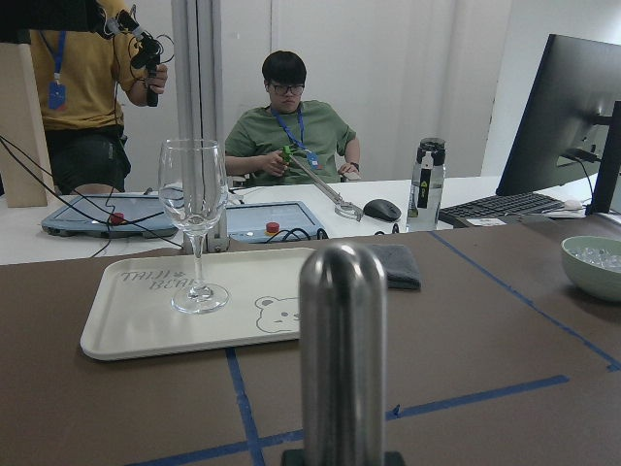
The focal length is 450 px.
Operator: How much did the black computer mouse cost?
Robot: I can't tell the mouse's price from the photo.
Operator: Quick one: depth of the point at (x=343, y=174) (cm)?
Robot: roughly 217.0 cm
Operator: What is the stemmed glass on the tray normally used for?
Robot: Drinking wine
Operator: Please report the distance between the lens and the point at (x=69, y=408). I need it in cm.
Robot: roughly 39.0 cm
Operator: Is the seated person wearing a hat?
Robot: No
